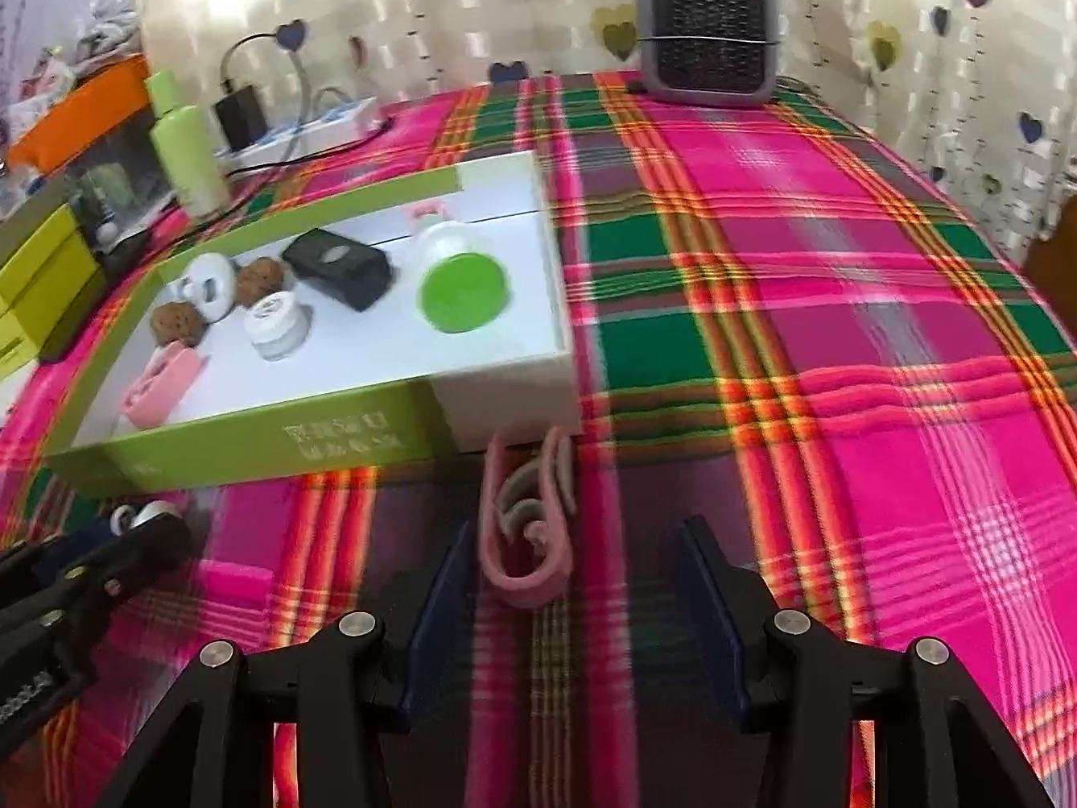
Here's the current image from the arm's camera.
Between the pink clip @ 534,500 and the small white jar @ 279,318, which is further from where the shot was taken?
small white jar

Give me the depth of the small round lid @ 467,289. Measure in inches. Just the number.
6.9

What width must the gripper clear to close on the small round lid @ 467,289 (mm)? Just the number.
33

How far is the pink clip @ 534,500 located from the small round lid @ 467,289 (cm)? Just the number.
8.3

